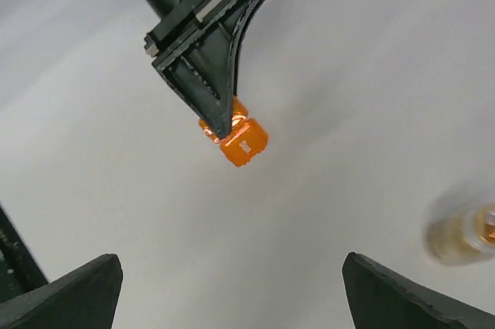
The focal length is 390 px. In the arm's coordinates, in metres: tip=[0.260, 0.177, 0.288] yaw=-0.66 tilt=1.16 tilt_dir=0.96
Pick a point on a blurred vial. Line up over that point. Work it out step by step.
Blurred vial: at (470, 233)
Going straight down, the gripper lands at: (260, 300)
Error right in the image: about 0.181 m
Error up in the image: about 0.048 m
Image right, in the arm's axes = (cos(yaw), sin(yaw)) = (cos(-0.66), sin(-0.66)) = (0.790, -0.613)
Image up, in the arm's axes = (-sin(yaw), cos(yaw)) = (0.613, 0.790)
Move = error right * image right + error up * image up = 0.181 * (0.790, -0.613) + 0.048 * (0.613, 0.790) = (0.172, -0.073) m
New position = tip + move = (0.260, 0.177) + (0.172, -0.073) = (0.432, 0.104) m
Length of the move = sqrt(0.172^2 + (-0.073)^2) = 0.187 m
Lined up before moving (within 0.02 m)? 0.187 >= 0.02, so no
